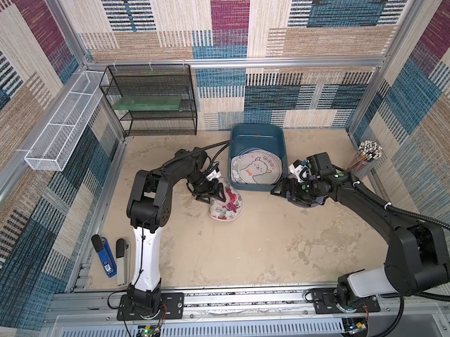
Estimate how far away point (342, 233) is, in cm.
89.6
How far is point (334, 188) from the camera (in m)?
0.624
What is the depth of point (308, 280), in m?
0.798
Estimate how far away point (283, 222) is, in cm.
92.5
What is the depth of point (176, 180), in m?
0.664
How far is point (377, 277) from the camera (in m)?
0.548
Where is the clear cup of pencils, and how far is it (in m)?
(369, 151), 0.899 m
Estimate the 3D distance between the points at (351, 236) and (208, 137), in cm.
75.6
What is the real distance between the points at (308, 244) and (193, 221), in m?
0.438
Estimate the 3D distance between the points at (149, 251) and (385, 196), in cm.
97.0
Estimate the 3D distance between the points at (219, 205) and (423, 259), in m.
0.616
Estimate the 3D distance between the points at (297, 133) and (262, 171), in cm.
33.2
